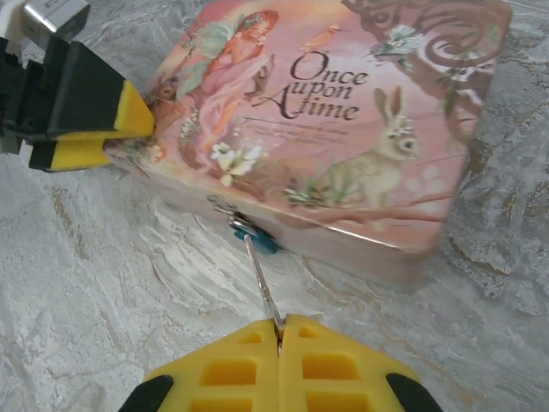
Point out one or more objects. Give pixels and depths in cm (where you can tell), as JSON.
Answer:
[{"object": "pink tin", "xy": [344, 100], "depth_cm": 21.1}, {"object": "padlock", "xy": [263, 242], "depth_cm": 23.9}, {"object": "key", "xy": [261, 281]}]

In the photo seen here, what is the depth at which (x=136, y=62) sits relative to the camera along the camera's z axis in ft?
1.520

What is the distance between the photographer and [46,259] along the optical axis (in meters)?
0.344

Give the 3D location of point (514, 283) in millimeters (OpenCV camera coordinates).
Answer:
(150, 49, 213)

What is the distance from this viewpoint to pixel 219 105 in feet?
0.799

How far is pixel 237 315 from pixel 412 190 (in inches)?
6.21

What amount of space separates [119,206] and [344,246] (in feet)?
0.821

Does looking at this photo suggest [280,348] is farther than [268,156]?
No

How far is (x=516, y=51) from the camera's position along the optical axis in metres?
0.290

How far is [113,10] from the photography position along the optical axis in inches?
22.06

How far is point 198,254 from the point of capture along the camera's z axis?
0.292 metres

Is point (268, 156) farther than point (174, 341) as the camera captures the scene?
No

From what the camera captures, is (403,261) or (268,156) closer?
(403,261)

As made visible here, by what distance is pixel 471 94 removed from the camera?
0.185 meters

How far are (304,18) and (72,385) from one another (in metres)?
0.339

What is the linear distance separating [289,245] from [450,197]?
4.43 inches

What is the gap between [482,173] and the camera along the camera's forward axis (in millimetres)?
251

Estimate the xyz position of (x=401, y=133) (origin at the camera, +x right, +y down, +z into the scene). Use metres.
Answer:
(0.069, -0.040, 0.187)
